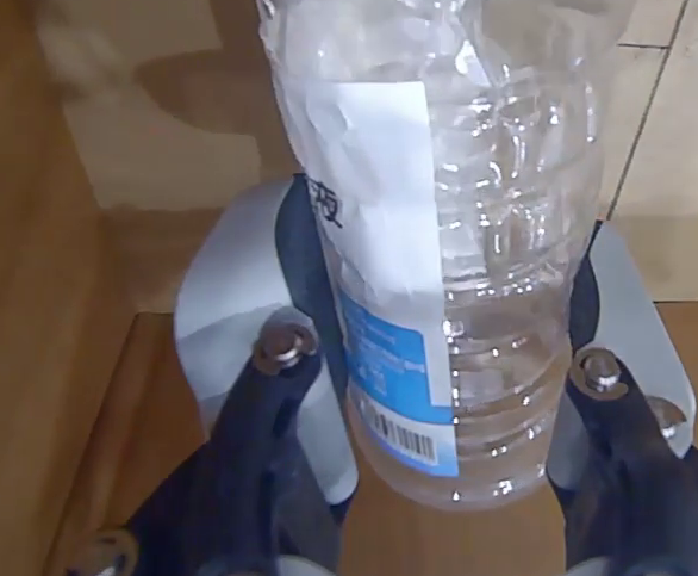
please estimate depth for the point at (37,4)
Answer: Looks like 15 cm.
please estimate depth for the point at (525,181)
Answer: It's about 9 cm away.
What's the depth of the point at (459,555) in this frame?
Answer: Maybe 18 cm.
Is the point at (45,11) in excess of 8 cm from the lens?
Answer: Yes
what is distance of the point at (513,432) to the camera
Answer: 12 cm from the camera.
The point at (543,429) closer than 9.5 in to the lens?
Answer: Yes
